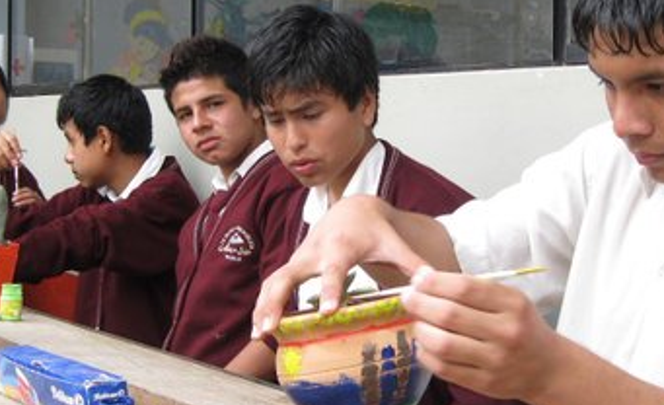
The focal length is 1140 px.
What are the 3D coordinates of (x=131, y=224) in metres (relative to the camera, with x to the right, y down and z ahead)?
(-0.54, 0.06, 3.05)

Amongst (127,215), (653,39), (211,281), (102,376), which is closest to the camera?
(653,39)

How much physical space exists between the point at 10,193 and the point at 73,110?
1.32 ft

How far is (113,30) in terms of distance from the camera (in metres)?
4.55

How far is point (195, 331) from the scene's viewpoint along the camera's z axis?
2545mm

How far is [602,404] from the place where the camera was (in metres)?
1.08

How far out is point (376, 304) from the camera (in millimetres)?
1188

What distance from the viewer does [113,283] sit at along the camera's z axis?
3.20 meters

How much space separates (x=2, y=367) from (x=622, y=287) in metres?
0.90

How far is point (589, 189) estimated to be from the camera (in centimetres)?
161

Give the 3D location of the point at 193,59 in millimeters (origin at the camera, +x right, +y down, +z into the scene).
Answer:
(-346, -358, 2878)

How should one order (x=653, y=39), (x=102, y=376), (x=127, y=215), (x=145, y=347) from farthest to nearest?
1. (x=127, y=215)
2. (x=145, y=347)
3. (x=102, y=376)
4. (x=653, y=39)

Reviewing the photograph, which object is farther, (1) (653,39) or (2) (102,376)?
(2) (102,376)

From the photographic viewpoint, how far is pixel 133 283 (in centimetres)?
319

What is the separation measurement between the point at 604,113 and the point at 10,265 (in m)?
1.34

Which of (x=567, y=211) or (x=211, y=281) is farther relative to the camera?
(x=211, y=281)

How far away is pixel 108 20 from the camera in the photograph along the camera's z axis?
15.1ft

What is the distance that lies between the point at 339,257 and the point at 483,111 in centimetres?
152

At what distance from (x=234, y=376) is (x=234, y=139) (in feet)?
4.00

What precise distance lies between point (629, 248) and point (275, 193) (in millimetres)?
1175

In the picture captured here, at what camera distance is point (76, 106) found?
3346mm

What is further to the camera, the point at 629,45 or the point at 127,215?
the point at 127,215

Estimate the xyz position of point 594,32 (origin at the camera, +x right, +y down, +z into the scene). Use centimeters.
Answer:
(30, -19, 130)
